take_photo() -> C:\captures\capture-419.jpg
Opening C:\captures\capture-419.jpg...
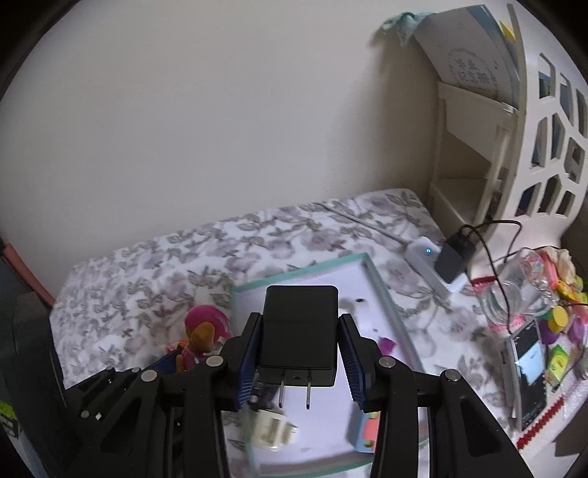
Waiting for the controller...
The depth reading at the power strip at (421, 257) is 0.329 metres.
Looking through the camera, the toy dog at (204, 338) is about 0.149 metres away.
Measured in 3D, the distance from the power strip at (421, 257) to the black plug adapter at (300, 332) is 0.303 metres.
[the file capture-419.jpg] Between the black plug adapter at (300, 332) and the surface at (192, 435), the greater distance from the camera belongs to the black plug adapter at (300, 332).
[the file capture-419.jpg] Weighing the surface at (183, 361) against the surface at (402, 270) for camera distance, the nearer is the surface at (183, 361).
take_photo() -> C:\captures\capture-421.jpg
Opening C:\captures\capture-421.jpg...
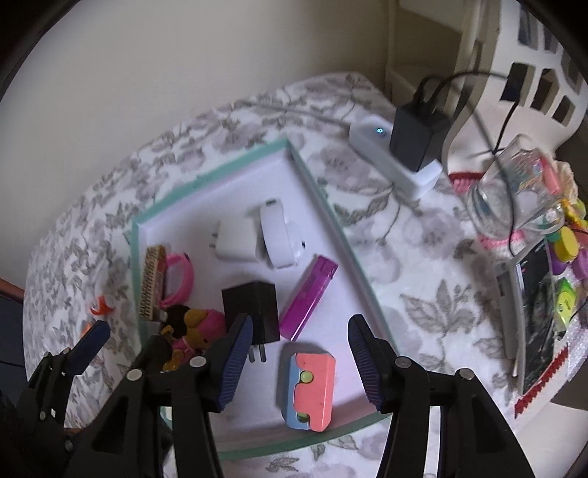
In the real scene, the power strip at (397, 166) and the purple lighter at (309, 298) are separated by 0.162 metres, point to point.
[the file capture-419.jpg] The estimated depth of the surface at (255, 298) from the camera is 0.368 metres.
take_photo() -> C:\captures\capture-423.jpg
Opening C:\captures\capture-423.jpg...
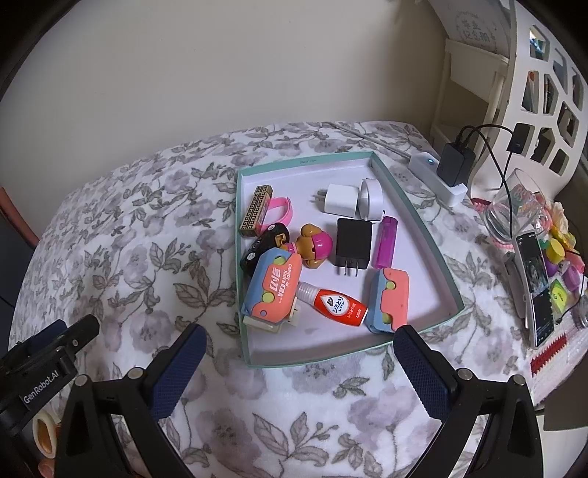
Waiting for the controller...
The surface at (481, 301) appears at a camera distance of 0.215 metres.
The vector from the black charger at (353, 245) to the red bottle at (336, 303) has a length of 0.068 metres.
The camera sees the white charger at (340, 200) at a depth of 0.281 metres.
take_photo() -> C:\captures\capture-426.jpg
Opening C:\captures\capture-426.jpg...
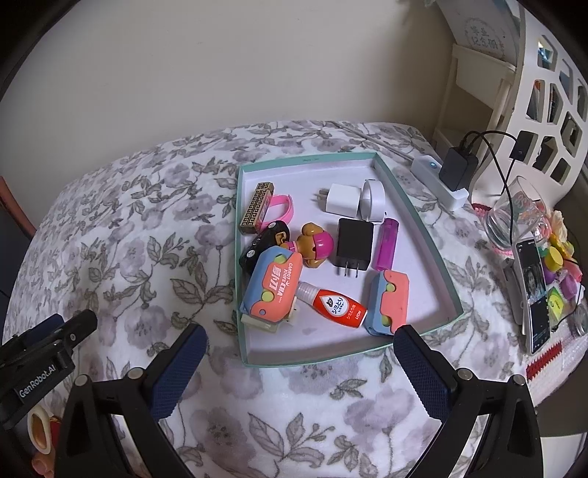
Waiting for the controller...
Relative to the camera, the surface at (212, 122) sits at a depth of 0.468 metres.
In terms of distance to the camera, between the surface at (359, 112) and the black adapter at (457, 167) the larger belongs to the surface at (359, 112).
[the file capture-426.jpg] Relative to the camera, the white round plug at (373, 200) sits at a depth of 0.257 metres.
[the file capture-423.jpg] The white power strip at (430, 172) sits 0.311 metres from the camera.
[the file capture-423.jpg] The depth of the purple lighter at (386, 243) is 0.260 metres.
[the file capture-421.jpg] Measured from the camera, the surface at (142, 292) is 0.192 metres away.
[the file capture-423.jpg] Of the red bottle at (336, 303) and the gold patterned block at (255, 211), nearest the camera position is the red bottle.
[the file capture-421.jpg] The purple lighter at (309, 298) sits 0.193 metres from the camera.
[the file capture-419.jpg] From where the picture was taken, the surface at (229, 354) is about 0.085 metres away.
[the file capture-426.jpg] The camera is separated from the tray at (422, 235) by 0.256 metres.
